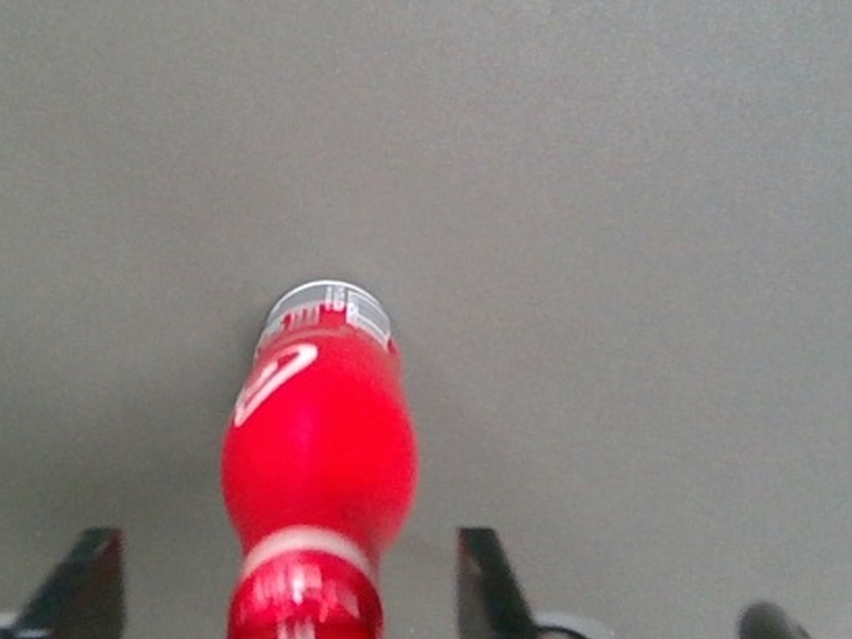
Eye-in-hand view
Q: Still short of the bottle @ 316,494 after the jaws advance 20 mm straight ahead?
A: no
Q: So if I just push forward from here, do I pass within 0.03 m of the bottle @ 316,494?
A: yes
